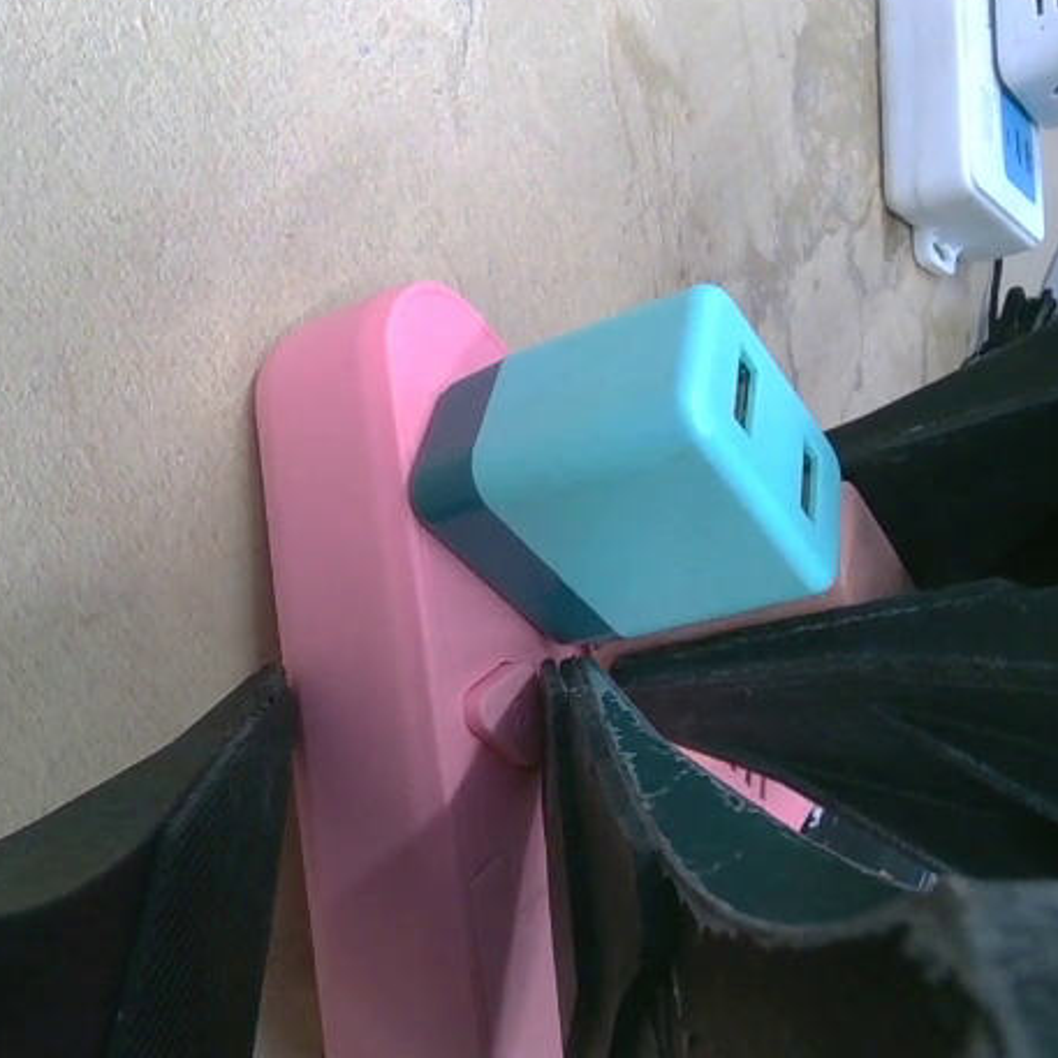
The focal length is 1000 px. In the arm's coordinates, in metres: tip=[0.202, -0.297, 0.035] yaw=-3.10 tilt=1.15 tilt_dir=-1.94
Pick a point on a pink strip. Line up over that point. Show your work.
Pink strip: at (383, 642)
Where the gripper would land: (431, 674)
Gap right in the image ≈ -0.013 m
Gap up in the image ≈ 0.005 m
Image right, in the arm's axes = (cos(yaw), sin(yaw)) = (cos(-3.10), sin(-3.10)) = (-0.999, -0.042)
Image up, in the arm's axes = (-sin(yaw), cos(yaw)) = (0.042, -0.999)
Move = gap right × image right + gap up × image up = -0.013 × (-0.999, -0.042) + 0.005 × (0.042, -0.999) = (0.013, -0.004) m
Goal = tip + move = (0.202, -0.297) + (0.013, -0.004) = (0.215, -0.301) m
Length of the move = √(0.013² + (-0.004)²) = 0.014 m
Lined up to begin with (within 0.02 m)? 0.014 < 0.02, so yes
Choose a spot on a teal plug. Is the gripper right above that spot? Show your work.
Teal plug: at (637, 459)
Where the gripper would land: (431, 674)
Gap right in the image ≈ -0.008 m, ignoring height (the point only appears right of the landing spot because of the viewpoint)
Gap up in the image ≈ 0.025 m
Image right, in the arm's axes = (cos(yaw), sin(yaw)) = (cos(-3.10), sin(-3.10)) = (-0.999, -0.042)
Image up, in the arm's axes = (-sin(yaw), cos(yaw)) = (0.042, -0.999)
Move = gap right × image right + gap up × image up = -0.008 × (-0.999, -0.042) + 0.025 × (0.042, -0.999) = (0.009, -0.025) m
Goal = tip + move = (0.202, -0.297) + (0.009, -0.025) = (0.211, -0.322) m
Length of the move = √(0.009² + (-0.025)²) = 0.027 m
Lined up (within 0.02 m)? 0.027 ≥ 0.02, so no
